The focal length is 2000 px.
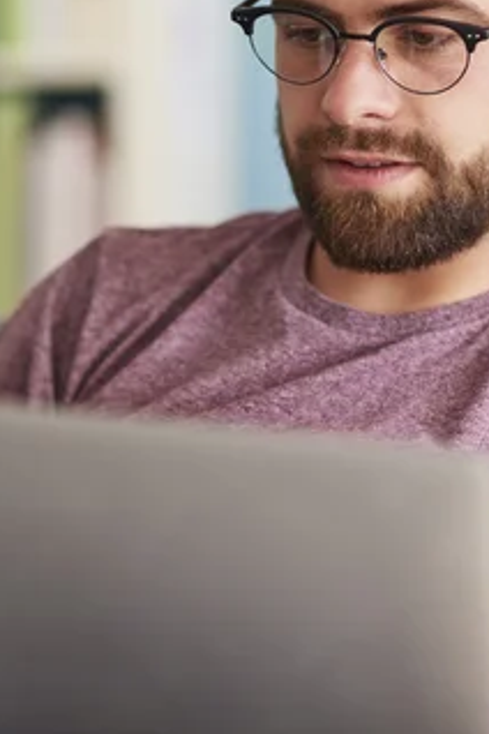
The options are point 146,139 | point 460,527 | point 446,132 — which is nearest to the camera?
point 460,527

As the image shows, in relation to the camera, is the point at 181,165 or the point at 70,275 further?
the point at 181,165

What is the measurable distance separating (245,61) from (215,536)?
101 inches

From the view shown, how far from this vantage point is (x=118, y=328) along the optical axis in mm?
1474

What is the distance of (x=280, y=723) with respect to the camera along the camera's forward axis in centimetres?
73

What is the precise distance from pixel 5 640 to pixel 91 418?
9 cm

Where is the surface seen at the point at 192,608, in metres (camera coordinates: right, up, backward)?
(-0.02, -0.09, -0.73)

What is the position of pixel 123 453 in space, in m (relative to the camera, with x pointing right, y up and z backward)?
(-0.04, -0.03, -0.73)

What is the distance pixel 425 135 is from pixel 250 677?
68cm

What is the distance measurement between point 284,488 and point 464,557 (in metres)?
0.07

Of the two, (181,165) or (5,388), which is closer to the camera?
(5,388)

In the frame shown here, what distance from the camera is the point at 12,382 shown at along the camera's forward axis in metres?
1.49

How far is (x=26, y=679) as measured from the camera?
770mm

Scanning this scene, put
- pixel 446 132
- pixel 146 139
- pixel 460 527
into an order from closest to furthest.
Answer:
pixel 460 527 < pixel 446 132 < pixel 146 139

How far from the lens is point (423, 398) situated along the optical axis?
1.31 m

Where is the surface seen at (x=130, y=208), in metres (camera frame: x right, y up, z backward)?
(-0.17, 0.23, -2.97)

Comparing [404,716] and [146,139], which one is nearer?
[404,716]

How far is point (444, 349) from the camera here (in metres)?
1.33

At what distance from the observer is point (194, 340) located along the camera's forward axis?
144cm

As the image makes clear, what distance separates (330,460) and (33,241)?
234cm

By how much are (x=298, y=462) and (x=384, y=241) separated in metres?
0.65

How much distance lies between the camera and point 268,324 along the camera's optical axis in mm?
1410

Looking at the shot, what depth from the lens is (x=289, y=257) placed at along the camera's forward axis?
4.84 ft
